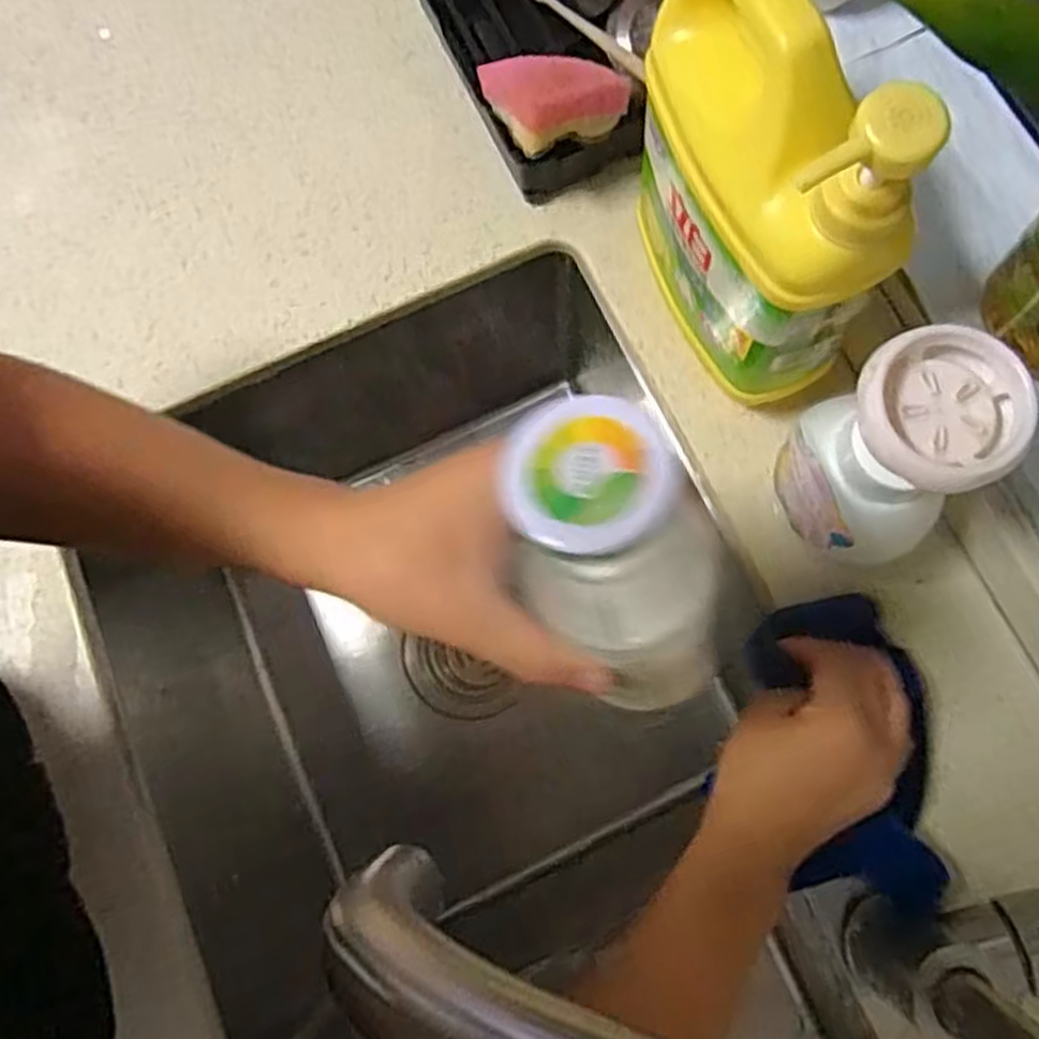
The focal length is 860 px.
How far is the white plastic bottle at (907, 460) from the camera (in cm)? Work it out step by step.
Endpoints: (794, 532), (1015, 354)
Physical size: about 13.5 cm
Size in the image = sqrt((1015 - 794)^2 + (532 - 354)^2) = 284 px
Depth = focal length * physical size / size in the image = 860 * 13.5 / 284 = 40.9 cm
